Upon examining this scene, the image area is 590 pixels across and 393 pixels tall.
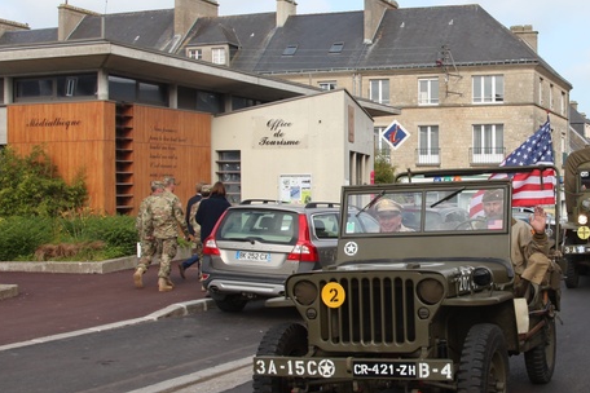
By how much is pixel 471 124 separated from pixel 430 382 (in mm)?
49923

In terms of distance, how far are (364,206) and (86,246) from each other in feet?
37.6

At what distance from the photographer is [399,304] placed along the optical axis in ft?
17.7

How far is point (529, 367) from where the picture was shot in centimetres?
731

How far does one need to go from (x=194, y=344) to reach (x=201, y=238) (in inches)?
174

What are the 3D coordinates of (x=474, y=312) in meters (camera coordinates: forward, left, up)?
(5.81, -1.22, -0.79)

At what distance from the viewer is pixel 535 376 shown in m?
7.37

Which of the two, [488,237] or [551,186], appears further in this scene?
[551,186]

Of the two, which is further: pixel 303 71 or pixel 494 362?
pixel 303 71

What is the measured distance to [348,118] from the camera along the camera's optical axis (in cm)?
2412

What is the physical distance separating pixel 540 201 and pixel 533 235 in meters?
3.12

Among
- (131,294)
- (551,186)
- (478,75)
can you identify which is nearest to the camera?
(551,186)

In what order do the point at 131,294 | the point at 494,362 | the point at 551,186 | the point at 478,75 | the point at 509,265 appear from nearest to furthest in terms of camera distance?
the point at 494,362, the point at 509,265, the point at 551,186, the point at 131,294, the point at 478,75

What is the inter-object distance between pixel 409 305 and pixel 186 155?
1826 centimetres

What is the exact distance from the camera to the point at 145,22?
6089 cm

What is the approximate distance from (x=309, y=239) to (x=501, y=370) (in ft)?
20.7

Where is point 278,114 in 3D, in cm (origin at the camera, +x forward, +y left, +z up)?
(2388, 39, 222)

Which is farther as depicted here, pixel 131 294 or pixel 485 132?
pixel 485 132

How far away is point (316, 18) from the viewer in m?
58.2

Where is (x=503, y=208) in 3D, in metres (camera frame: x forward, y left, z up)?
(7.11, -1.74, -0.10)

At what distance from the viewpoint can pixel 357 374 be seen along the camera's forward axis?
17.5 ft

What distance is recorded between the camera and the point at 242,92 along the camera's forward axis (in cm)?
2589

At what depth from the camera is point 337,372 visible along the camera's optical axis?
5392 mm
